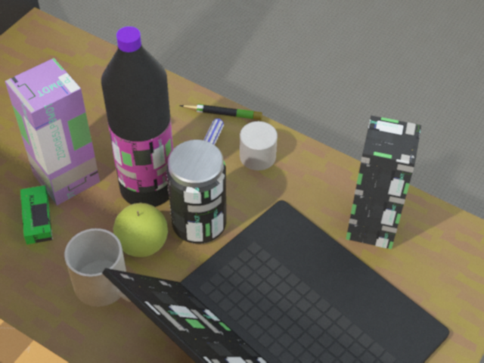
[INFO] camera range to the bottle at x=138, y=119: 43.6 inches
[INFO] 3D dist the bottle at x=138, y=119 to the surface at x=374, y=262: 15.7 inches
[INFO] the jar at x=197, y=191 camera distance: 44.1 inches
[INFO] the box at x=383, y=181 z distance from camera: 43.6 inches
[INFO] the surface at x=94, y=164 range from camera: 49.5 inches
